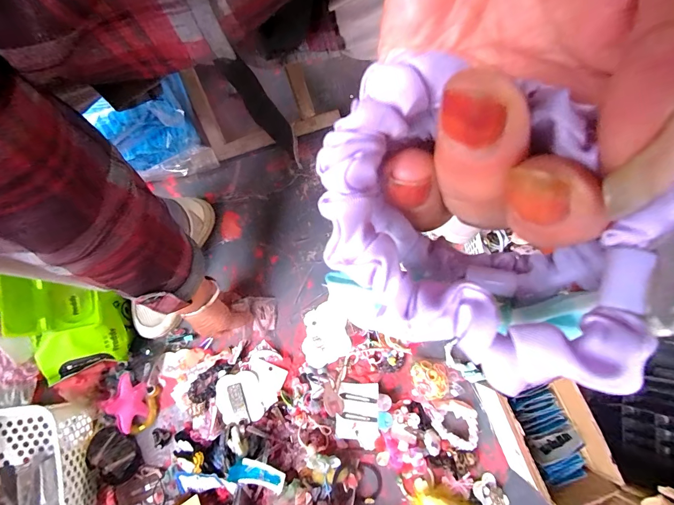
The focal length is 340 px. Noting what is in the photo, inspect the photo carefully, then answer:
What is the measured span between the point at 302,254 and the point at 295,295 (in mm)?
75

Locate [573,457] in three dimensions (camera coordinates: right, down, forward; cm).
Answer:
(30.6, 26.5, 44.0)

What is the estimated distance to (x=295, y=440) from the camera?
520 mm

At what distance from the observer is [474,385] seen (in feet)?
1.78

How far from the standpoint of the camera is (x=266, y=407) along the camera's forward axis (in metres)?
0.54

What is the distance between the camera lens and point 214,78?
0.67m

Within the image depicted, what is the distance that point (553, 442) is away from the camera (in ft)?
1.48

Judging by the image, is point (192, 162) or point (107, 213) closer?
point (107, 213)

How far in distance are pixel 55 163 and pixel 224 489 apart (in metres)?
0.50

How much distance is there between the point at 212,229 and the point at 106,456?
37.8 cm

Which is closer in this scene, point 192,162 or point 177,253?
point 177,253

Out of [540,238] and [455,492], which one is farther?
[455,492]

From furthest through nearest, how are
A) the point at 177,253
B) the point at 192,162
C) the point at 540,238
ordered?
1. the point at 192,162
2. the point at 177,253
3. the point at 540,238

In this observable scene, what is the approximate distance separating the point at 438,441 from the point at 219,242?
0.49 metres

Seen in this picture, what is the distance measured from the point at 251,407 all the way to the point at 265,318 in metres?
0.14

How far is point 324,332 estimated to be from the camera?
1.827ft

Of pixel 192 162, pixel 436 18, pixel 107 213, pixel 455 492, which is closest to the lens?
pixel 436 18

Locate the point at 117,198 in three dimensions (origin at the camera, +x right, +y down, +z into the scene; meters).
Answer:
(-0.183, -0.045, 0.283)

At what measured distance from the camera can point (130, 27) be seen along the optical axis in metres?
0.17

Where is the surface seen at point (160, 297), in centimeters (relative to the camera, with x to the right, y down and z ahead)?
(-19.1, 4.8, 36.7)

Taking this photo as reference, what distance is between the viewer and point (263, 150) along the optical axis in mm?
647

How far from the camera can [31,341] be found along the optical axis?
506mm

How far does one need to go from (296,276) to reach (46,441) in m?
0.47
